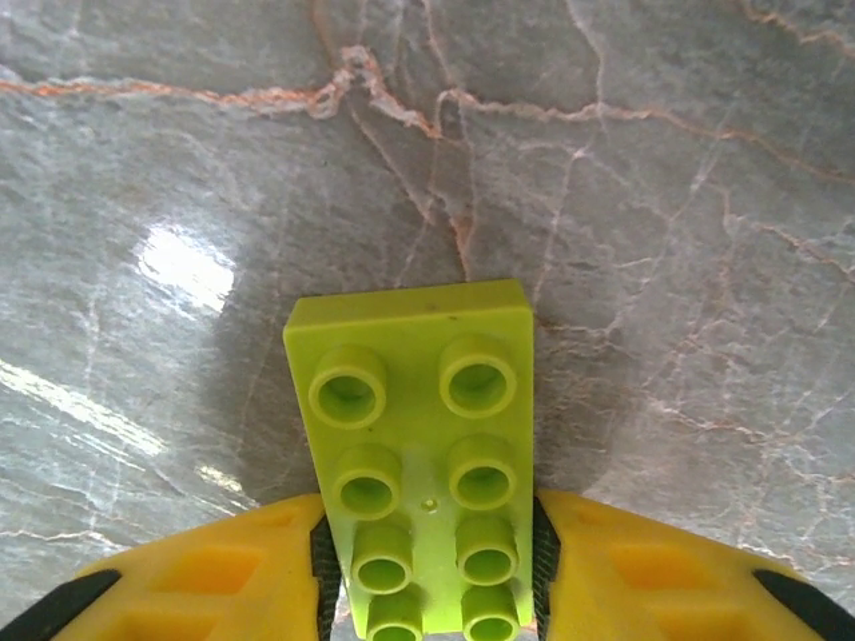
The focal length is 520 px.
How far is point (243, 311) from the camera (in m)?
0.074
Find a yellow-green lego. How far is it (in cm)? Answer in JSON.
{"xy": [414, 377], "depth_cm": 6.9}
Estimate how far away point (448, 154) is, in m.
0.065
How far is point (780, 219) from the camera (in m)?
0.070
